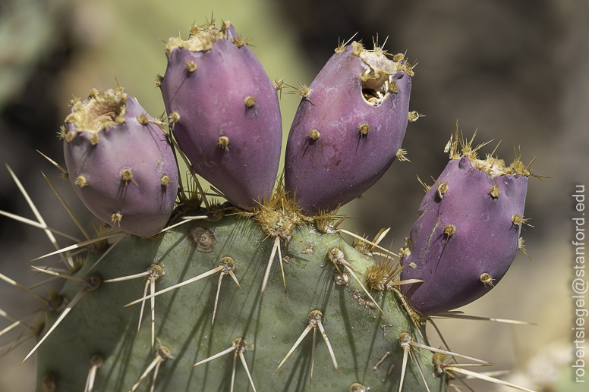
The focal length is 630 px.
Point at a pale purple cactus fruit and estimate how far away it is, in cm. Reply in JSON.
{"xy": [225, 112], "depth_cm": 19.7}
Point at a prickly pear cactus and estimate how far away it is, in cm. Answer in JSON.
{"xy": [231, 317], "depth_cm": 23.0}
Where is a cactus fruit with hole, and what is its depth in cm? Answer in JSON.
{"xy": [347, 127], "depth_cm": 20.6}
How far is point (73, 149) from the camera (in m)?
0.19
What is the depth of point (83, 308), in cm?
24.2
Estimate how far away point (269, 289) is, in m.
0.22
